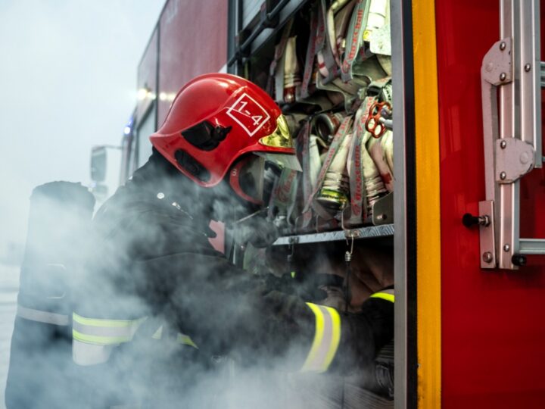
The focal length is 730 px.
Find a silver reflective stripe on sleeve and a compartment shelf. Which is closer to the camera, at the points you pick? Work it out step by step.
Silver reflective stripe on sleeve: at (99, 337), depth ≈ 143.7 cm
Compartment shelf: at (337, 235), depth ≈ 168.3 cm
Depths: 143.7 < 168.3
Answer: silver reflective stripe on sleeve
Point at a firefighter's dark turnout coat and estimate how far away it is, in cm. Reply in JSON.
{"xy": [195, 304], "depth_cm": 137.2}
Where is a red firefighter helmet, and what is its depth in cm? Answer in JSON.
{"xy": [222, 130], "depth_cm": 163.9}
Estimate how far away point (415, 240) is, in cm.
124.2
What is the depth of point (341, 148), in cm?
180.9
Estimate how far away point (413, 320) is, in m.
1.237
